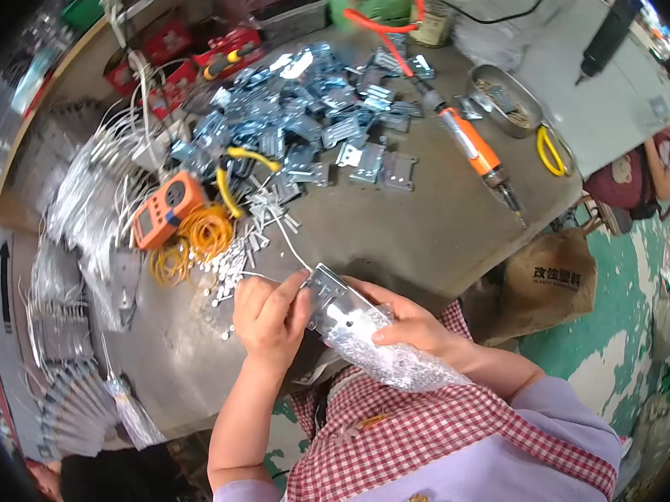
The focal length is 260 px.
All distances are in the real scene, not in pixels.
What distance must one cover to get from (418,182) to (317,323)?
0.776ft

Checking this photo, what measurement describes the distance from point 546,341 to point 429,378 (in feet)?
4.12

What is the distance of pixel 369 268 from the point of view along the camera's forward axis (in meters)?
0.34

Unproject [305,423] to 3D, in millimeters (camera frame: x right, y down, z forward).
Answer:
(-58, 319, 397)

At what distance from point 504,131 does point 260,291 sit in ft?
1.47

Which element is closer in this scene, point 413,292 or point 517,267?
point 413,292

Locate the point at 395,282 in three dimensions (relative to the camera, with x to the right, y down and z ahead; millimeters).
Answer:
(79, 41, 331)

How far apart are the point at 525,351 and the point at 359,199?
4.035 ft

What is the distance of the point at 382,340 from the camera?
0.24 m

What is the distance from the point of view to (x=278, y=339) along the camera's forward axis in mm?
221

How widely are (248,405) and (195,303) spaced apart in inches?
7.22

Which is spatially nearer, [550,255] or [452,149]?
[452,149]

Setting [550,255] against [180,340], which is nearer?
[180,340]

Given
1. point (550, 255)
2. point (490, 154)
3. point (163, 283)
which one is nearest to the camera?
point (490, 154)

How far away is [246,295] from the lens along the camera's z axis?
0.23 meters

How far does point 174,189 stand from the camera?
12.27 inches

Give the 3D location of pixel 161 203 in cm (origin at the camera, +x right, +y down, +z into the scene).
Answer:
(-25.5, -6.9, 31.1)

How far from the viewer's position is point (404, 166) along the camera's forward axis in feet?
1.13

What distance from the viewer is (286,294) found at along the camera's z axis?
0.22 meters

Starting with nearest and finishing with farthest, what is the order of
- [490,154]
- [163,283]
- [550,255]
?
[490,154], [163,283], [550,255]

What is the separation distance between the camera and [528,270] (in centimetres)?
88.1

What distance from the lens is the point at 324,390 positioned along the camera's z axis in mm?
400

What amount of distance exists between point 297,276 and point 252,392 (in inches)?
5.66
